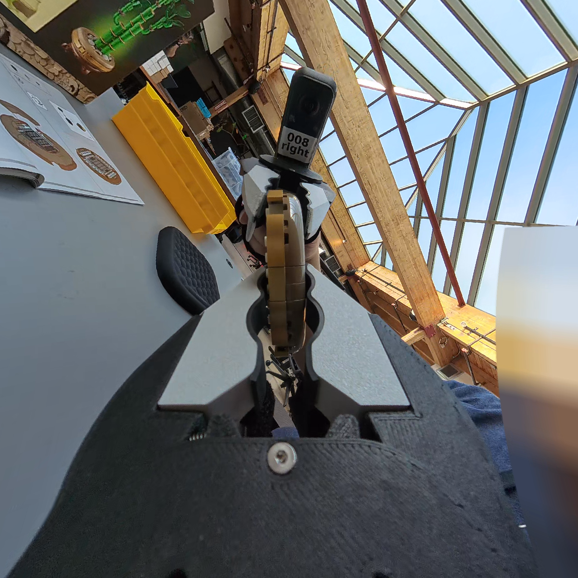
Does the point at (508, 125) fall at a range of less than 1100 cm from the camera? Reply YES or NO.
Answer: YES
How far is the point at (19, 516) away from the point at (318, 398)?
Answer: About 135 mm apart.
